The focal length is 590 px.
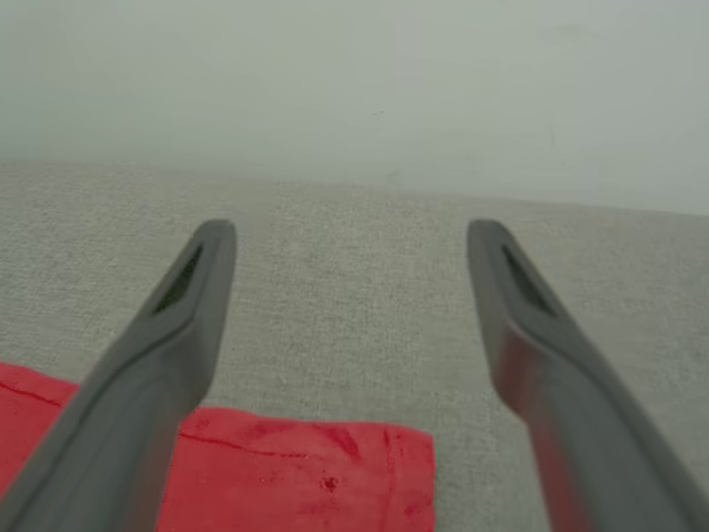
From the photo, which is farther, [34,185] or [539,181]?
[539,181]

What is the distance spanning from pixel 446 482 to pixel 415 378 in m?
0.05

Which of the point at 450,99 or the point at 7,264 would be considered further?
the point at 450,99

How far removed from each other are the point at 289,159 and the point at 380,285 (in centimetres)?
32.4

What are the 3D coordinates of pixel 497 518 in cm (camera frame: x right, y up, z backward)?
(4.8, -8.4, -20.5)

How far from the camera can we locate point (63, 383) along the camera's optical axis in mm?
234

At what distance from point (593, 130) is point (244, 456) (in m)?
0.45

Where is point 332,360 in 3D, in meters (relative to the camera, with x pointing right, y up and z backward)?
(-0.009, -0.039, -0.254)

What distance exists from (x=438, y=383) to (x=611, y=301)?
0.11 meters

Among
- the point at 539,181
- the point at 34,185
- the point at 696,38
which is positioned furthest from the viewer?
the point at 539,181

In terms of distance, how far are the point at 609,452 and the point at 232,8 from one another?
1.710 feet

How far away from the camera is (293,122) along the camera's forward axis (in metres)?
0.56

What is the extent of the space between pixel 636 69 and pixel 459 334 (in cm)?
35.0

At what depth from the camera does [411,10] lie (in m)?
0.48

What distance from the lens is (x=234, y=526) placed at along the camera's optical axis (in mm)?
195

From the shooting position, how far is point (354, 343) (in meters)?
0.26

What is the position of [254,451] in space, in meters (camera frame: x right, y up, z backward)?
(-0.036, -0.065, -0.215)

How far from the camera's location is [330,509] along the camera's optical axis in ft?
0.66

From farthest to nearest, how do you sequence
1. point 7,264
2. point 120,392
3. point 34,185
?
point 34,185 > point 7,264 > point 120,392

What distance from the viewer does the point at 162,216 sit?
1.130 ft

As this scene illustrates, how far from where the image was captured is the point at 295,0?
491 millimetres

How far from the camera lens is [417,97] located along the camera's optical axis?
52.9 cm

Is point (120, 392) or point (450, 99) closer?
point (120, 392)
